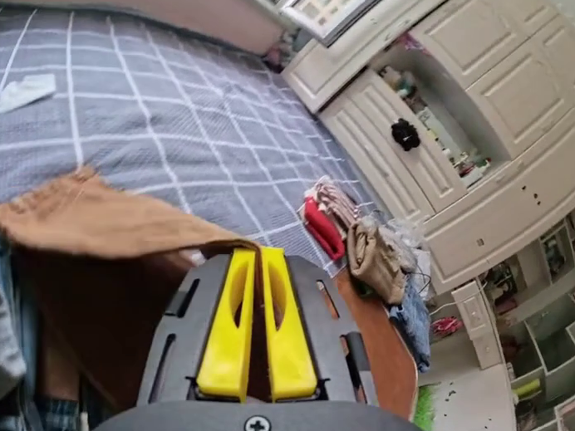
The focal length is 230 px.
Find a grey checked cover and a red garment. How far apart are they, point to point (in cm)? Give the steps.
Grey checked cover: pixel (204, 129), depth ≈ 139.7 cm
Red garment: pixel (323, 231), depth ≈ 163.5 cm
Difference across the image ≈ 105.0 cm
Depth difference = 163.5 − 139.7 = 23.8 cm
Straight-line distance = √(difference across the image² + depth difference²) = √(105.0² + 23.8²) = 107.7 cm
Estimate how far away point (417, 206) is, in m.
2.738
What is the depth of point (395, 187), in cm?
284.5
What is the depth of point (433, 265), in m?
2.781
